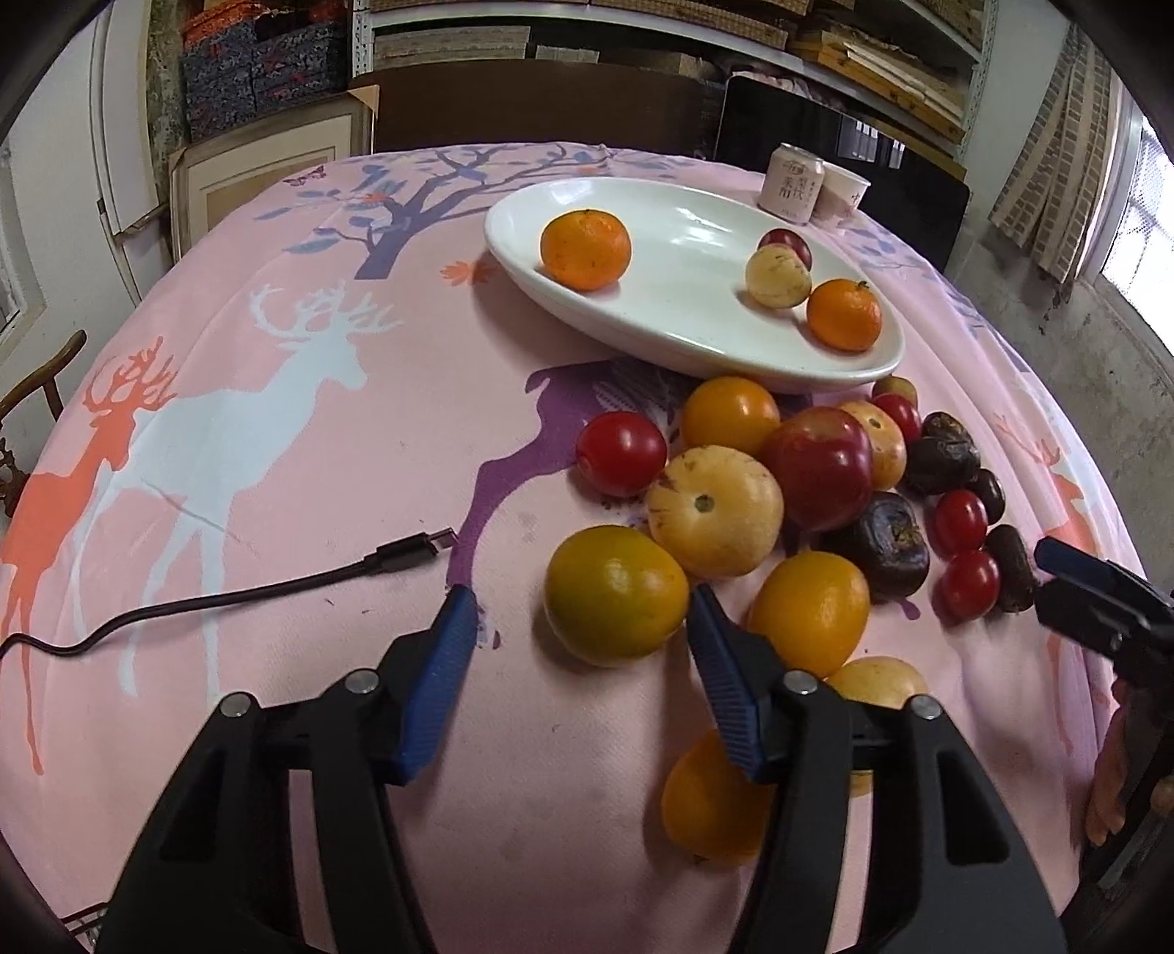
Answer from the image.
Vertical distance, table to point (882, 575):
2 centimeters
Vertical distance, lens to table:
13 centimeters
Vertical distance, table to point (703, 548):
2 centimeters
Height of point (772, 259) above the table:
5 centimeters
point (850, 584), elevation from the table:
3 centimeters
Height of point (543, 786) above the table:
0 centimeters
